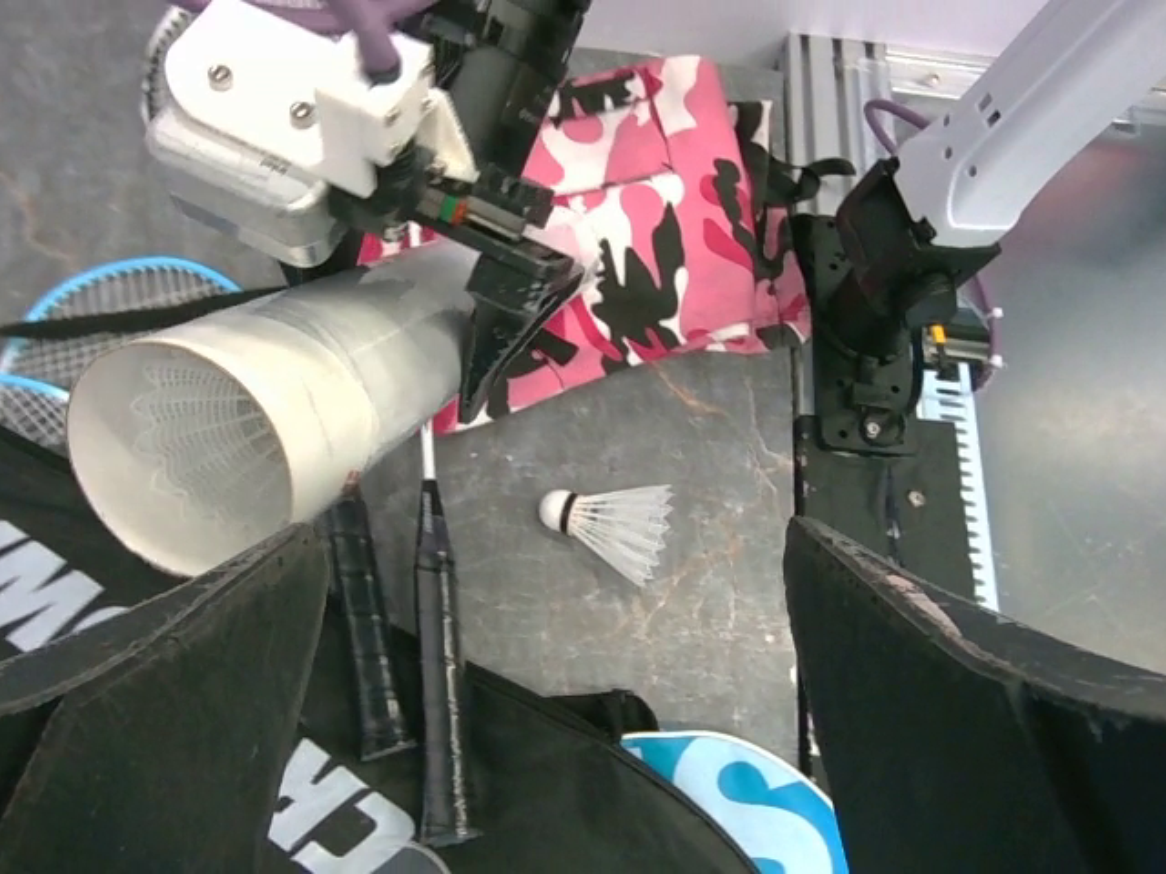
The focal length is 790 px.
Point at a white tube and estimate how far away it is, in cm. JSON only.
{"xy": [263, 392], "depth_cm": 19.4}
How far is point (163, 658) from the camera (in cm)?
8.7
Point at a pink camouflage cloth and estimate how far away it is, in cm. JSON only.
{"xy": [649, 159], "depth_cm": 57.8}
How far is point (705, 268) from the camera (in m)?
0.558
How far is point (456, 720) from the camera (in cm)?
42.4
